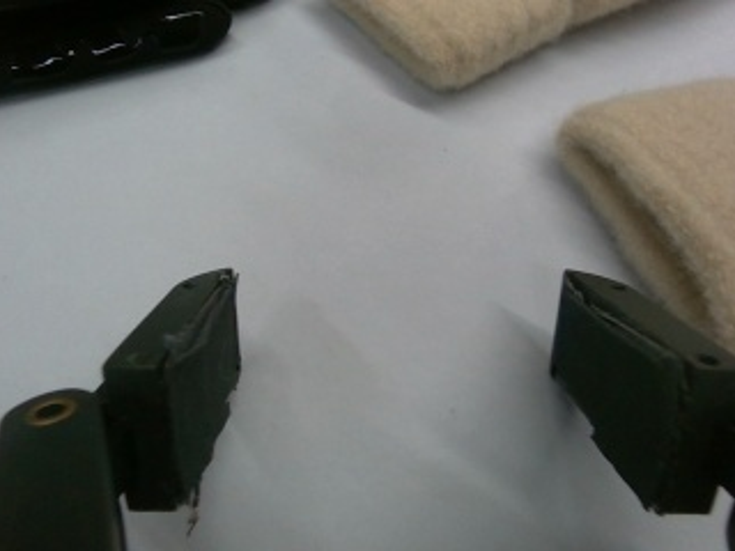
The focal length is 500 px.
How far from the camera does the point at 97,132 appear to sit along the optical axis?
0.139 m

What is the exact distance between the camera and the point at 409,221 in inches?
4.99

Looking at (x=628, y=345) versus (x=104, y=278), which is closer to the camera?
(x=628, y=345)

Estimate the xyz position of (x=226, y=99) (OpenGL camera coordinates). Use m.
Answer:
(-0.042, 0.052, -0.147)

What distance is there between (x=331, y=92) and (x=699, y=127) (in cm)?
9.6

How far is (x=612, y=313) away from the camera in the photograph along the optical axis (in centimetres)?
7.8

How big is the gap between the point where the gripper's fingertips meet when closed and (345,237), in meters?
0.022

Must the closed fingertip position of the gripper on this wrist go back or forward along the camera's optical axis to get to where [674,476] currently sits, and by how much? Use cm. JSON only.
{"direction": "back", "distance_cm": 4.7}

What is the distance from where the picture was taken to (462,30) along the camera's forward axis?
0.133 m

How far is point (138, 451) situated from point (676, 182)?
0.372 feet

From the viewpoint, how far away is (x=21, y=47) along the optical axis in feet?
0.457

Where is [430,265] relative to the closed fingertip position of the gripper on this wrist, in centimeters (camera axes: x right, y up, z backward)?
(0.9, 0.9, -0.8)

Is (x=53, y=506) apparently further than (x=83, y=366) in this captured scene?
No

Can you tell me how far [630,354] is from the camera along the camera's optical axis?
7.1 cm

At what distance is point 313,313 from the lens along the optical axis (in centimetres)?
11.3

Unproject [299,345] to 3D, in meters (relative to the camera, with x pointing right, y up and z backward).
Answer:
(-0.015, -0.015, -0.109)

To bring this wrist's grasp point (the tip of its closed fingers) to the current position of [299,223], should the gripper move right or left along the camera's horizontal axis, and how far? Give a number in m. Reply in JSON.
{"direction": "left", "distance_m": 0.023}

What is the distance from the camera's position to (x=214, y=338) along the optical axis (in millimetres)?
77

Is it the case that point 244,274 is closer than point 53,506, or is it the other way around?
point 53,506

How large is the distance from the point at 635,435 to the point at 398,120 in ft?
0.341

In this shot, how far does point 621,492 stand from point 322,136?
11.1cm

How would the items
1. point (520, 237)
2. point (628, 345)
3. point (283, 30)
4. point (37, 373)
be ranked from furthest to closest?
point (283, 30), point (520, 237), point (37, 373), point (628, 345)

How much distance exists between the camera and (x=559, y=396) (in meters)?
0.106

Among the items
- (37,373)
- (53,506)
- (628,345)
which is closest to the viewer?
(53,506)

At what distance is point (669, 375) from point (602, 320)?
0.049ft

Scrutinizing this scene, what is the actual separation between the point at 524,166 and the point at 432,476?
86mm

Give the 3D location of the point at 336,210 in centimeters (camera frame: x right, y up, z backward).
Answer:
(-0.8, 1.7, -12.8)
